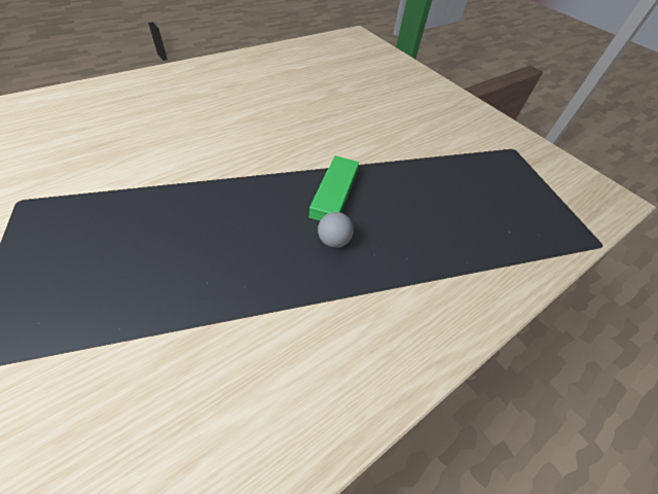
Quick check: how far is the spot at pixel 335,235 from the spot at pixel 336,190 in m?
0.082

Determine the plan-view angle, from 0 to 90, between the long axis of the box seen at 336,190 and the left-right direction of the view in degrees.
73

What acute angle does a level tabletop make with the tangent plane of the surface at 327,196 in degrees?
0

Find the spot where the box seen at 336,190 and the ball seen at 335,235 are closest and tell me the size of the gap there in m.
0.004

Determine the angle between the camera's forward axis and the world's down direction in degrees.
38

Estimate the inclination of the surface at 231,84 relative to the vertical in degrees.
90

